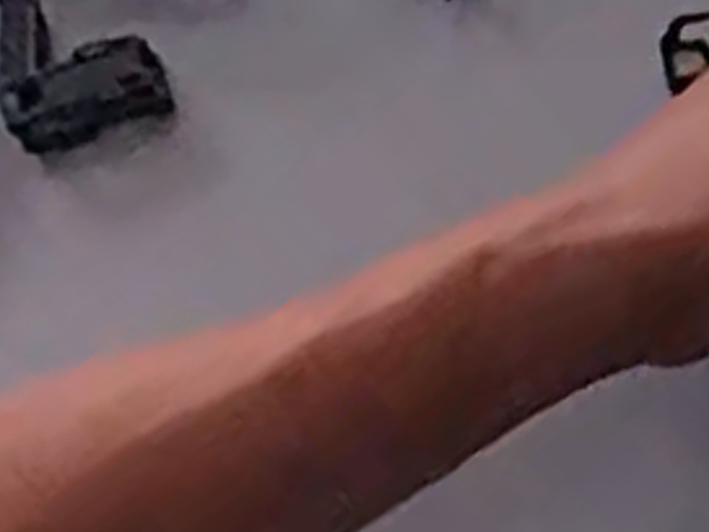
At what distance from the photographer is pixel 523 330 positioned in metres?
0.32

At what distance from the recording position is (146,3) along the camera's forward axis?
431 millimetres

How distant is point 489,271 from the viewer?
1.011 feet

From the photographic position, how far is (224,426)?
1.021 ft

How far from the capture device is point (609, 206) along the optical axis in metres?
0.31

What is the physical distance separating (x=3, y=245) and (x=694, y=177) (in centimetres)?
18.9

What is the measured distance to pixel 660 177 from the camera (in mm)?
313

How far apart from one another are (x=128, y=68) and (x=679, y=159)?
0.16 meters

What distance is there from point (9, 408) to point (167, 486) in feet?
0.11

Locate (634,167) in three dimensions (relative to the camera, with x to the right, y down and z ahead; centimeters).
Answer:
(5.9, -2.1, 31.8)

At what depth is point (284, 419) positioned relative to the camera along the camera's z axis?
314 mm

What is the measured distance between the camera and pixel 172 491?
312 millimetres

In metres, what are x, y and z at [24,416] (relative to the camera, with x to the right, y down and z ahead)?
(-0.065, 0.030, 0.311)

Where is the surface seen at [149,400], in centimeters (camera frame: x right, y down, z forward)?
(-4.0, 2.7, 31.1)

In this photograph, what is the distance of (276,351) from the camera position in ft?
1.03
